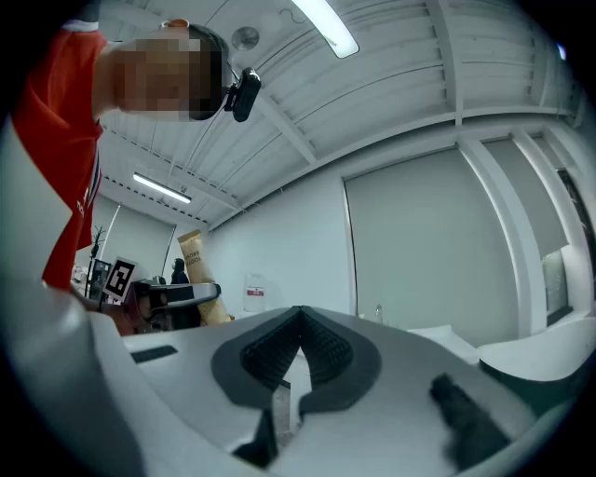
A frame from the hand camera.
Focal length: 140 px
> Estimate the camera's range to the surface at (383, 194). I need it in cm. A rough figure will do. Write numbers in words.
One hundred thirty-two centimetres
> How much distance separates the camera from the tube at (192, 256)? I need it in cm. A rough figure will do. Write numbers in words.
Twenty centimetres
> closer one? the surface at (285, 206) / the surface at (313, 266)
The surface at (313, 266)
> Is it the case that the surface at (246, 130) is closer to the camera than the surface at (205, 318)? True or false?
False
